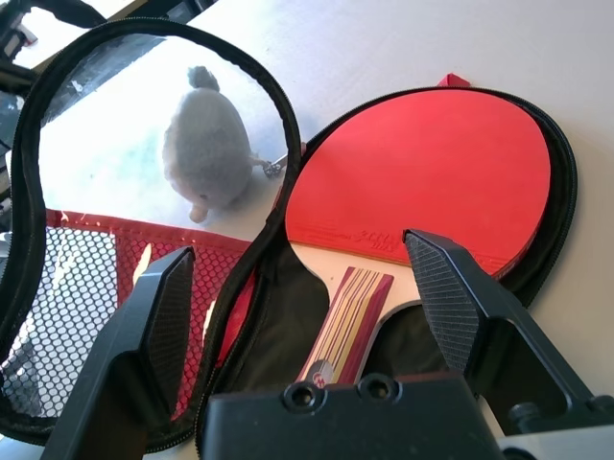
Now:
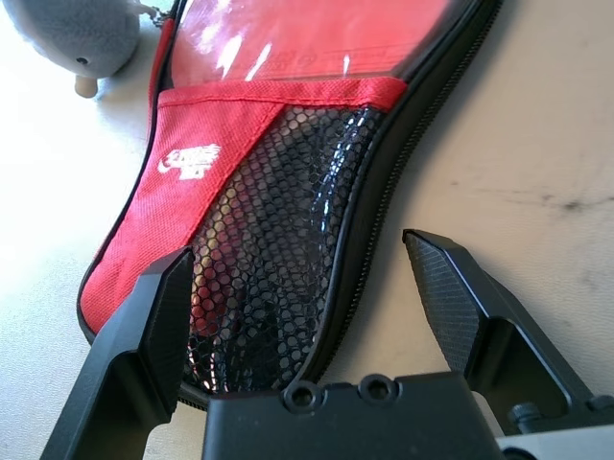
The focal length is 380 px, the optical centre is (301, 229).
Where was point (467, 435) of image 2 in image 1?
on the gripper
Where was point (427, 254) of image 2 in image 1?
on the gripper
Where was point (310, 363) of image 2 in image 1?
out of view
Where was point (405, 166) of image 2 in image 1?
hidden
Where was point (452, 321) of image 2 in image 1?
on the gripper
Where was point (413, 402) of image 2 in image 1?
on the gripper
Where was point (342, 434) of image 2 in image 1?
on the gripper
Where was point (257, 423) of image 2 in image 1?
on the gripper
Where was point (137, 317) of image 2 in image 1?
on the gripper
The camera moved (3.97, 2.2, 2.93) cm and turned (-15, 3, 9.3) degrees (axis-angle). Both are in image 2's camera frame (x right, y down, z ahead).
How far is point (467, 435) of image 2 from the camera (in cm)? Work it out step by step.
Same point in image 1: it moves with the camera, so can't triangulate
Estimated depth ≈ 5.6 cm
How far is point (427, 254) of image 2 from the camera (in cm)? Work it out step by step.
Same point in image 1: it moves with the camera, so can't triangulate
Estimated depth ≈ 11.5 cm
